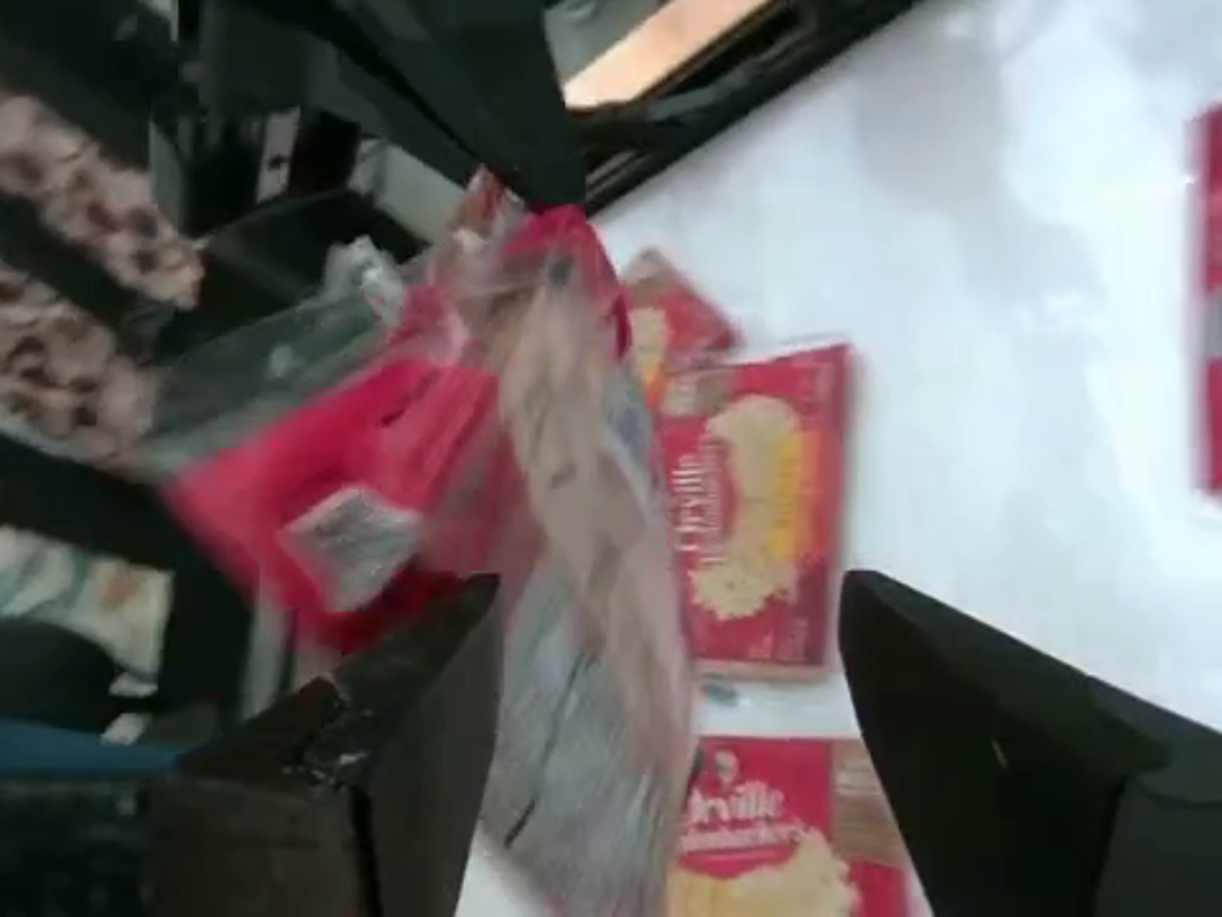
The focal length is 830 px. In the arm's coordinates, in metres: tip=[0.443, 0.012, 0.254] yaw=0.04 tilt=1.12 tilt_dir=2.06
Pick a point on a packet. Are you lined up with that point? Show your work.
Packet: at (752, 424)
Going straight down, the gripper lands at: (1134, 837)
Gap right in the image ≈ -0.104 m
Gap up in the image ≈ 0.201 m
Image right, in the arm's axes = (cos(yaw), sin(yaw)) = (cos(0.04), sin(0.04)) = (0.999, 0.040)
Image up, in the arm's axes = (-sin(yaw), cos(yaw)) = (-0.040, 0.999)
Move = gap right × image right + gap up × image up = -0.104 × (0.999, 0.040) + 0.201 × (-0.040, 0.999) = (-0.112, 0.197) m
Target = tip + move = (0.443, 0.012) + (-0.112, 0.197) = (0.331, 0.209) m
Distance to move = √((-0.112)² + 0.197²) = 0.227 m
Lined up (within 0.02 m)? 0.227 ≥ 0.02, so no
